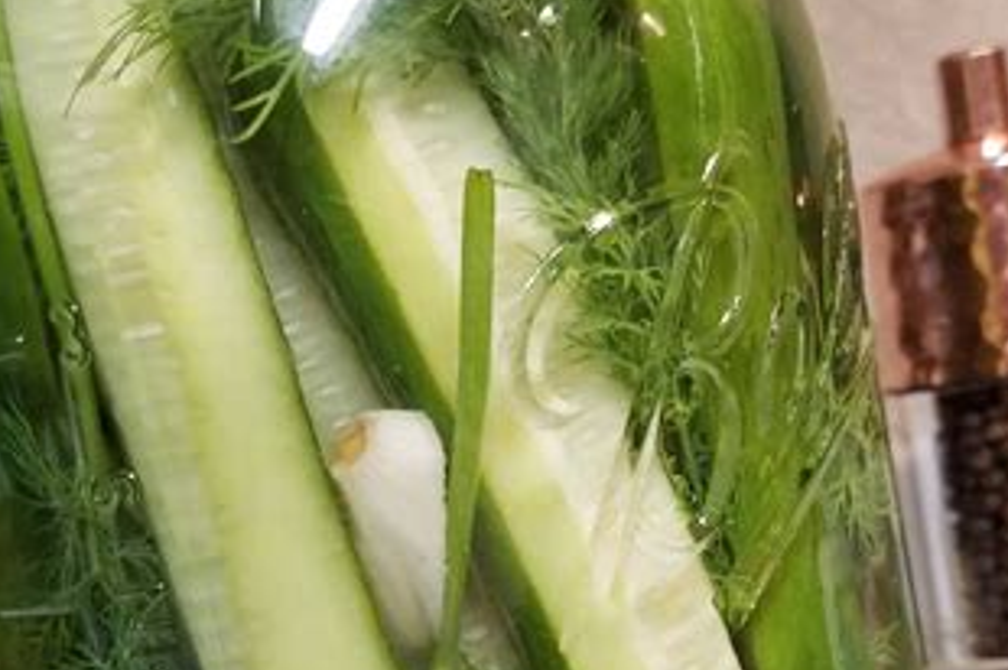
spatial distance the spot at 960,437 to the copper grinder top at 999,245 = 37 millimetres.
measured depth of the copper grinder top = 412 millimetres.
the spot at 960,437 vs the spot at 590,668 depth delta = 141 millimetres.
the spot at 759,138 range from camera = 309 millimetres.
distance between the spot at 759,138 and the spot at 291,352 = 60 millimetres.
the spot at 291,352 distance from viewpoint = 292 millimetres.
